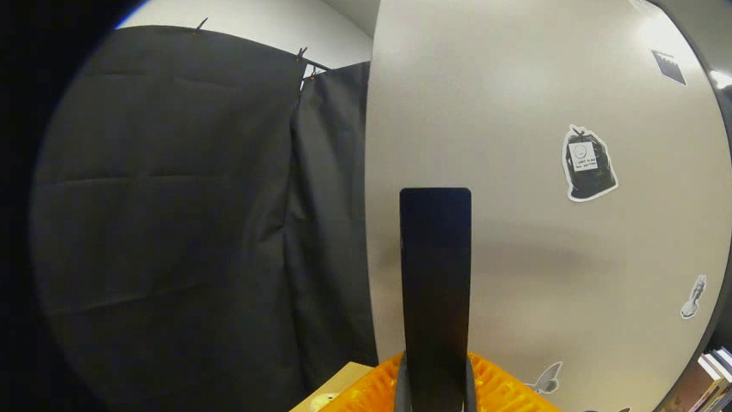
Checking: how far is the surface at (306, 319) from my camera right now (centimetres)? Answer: 107.0cm.
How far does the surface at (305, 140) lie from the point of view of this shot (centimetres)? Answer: 123.7cm.
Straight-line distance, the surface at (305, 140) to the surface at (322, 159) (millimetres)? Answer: 139mm.
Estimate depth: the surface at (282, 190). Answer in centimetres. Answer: 115.8cm.
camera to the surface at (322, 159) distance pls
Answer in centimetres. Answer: 122.1cm.
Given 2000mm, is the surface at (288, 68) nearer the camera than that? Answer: Yes.
